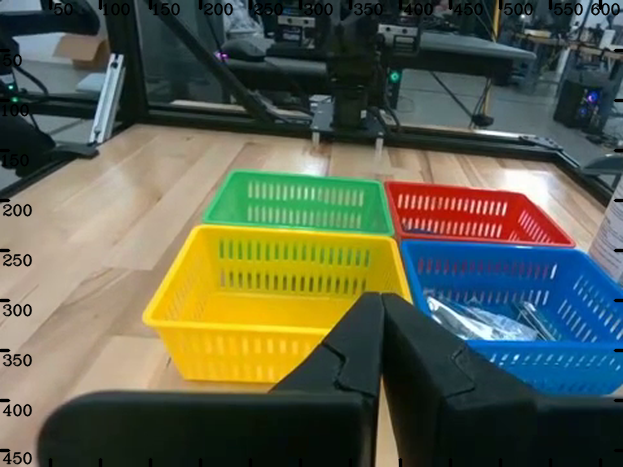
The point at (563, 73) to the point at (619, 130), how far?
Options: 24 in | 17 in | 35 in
35 in

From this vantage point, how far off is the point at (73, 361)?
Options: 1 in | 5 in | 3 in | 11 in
11 in

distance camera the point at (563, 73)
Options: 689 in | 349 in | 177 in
177 in

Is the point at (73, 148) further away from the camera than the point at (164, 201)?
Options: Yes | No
Yes

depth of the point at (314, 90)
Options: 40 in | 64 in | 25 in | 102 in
40 in

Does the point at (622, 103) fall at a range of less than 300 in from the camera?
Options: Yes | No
Yes

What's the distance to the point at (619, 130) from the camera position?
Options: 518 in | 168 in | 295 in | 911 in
168 in

